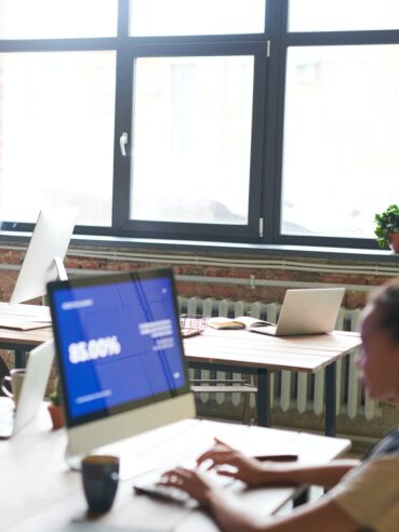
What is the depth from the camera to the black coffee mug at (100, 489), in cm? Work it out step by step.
Edge pixels: (99, 454), (99, 516)
Actual size across the line of sight ≈ 12.7 cm
Size in the image = 516 − 454 = 62 px
Focal length ≈ 1030 px
Depth = focal length × actual size ÷ size in the image = 1030 × 12.7 ÷ 62 = 211.0 cm
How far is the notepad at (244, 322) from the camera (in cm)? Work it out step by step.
Edge pixels: (207, 324), (271, 323)
Actual size across the line of sight ≈ 28.6 cm
Size in the image = √((271 − 207)² + (324 − 323)²) = 64 px
Depth = focal length × actual size ÷ size in the image = 1030 × 28.6 ÷ 64 = 460.3 cm
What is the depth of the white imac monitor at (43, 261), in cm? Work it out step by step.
Edge pixels: (65, 207), (34, 299)
Actual size across the line of sight ≈ 39.4 cm
Size in the image = √((65 − 34)² + (299 − 207)²) = 97 px
Depth = focal length × actual size ÷ size in the image = 1030 × 39.4 ÷ 97 = 418.4 cm
